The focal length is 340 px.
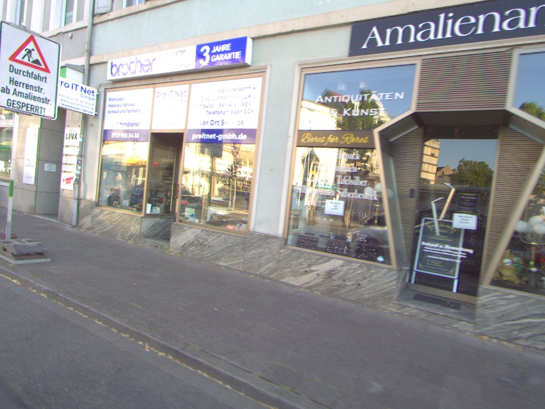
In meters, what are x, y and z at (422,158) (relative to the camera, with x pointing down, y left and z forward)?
(-0.67, -2.29, 5.03)

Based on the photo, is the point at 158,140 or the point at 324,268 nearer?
the point at 324,268

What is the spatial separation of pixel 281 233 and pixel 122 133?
4715mm

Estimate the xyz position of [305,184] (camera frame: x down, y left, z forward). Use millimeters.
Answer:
(-312, -552, 5589)

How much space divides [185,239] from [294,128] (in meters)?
2.91

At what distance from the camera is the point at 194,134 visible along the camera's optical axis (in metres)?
6.59

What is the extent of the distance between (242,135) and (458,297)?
13.9 ft

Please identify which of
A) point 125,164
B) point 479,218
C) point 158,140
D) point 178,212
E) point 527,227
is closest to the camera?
point 527,227

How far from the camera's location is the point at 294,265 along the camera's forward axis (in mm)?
5142

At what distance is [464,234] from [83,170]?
8.51 m

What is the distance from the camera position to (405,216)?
16.6 ft

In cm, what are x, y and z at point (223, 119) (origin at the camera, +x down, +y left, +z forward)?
(-147, 87, 618)

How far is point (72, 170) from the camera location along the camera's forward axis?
346 inches

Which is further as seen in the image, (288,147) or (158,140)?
(158,140)

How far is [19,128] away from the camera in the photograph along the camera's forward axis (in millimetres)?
10563

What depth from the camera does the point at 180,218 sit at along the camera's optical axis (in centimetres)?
675

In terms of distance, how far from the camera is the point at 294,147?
5346 millimetres

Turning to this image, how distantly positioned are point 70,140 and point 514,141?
31.4 ft

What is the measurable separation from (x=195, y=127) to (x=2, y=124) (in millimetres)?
8545

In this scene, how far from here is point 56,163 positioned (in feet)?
33.7

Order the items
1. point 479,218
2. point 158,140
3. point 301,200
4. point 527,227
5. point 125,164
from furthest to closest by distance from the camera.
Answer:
point 125,164 → point 158,140 → point 301,200 → point 479,218 → point 527,227

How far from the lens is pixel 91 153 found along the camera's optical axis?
8.49 meters
